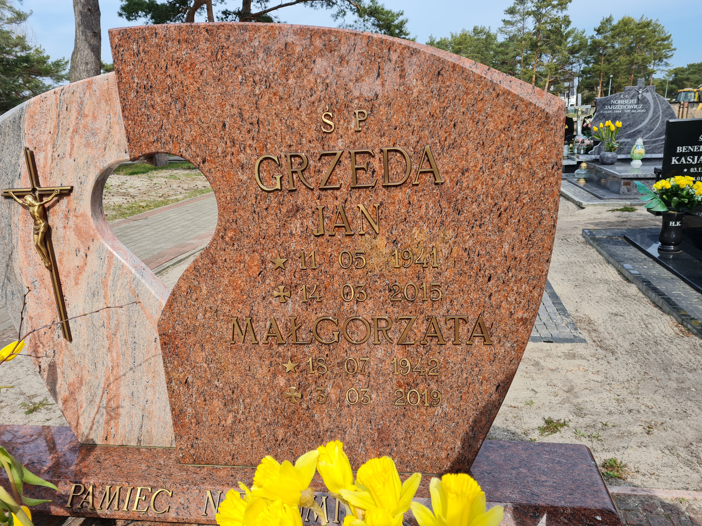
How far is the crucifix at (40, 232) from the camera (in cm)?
99.0
